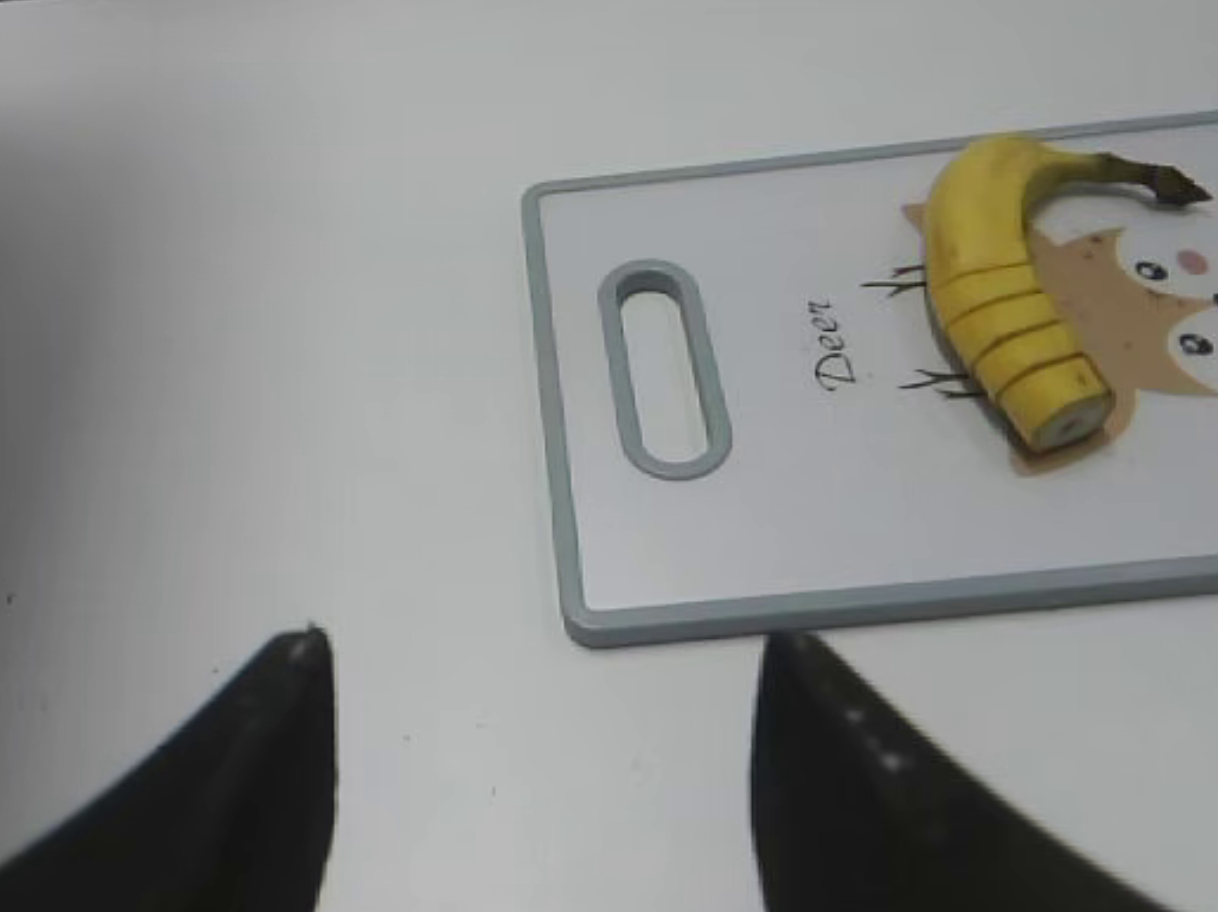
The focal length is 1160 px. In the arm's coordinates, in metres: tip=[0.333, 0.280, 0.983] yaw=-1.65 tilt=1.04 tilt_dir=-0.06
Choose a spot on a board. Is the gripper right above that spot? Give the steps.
Board: at (562, 422)
Spot straight below the gripper: below the picture
Gap right in the picture: about 0.007 m
Gap up in the picture: about 0.219 m
Picture right, in the arm's axes = (cos(yaw), sin(yaw)) = (cos(-1.65), sin(-1.65)) = (-0.079, -0.997)
Picture up, in the arm's axes = (-sin(yaw), cos(yaw)) = (0.997, -0.079)
Move = gap right * picture right + gap up * picture up = 0.007 * (-0.079, -0.997) + 0.219 * (0.997, -0.079) = (0.218, -0.024) m
Goal = tip + move = (0.333, 0.280) + (0.218, -0.024) = (0.551, 0.256) m
Distance to move = sqrt(0.218^2 + (-0.024)^2) = 0.219 m
Lined up (within 0.02 m)? 0.219 >= 0.02, so no
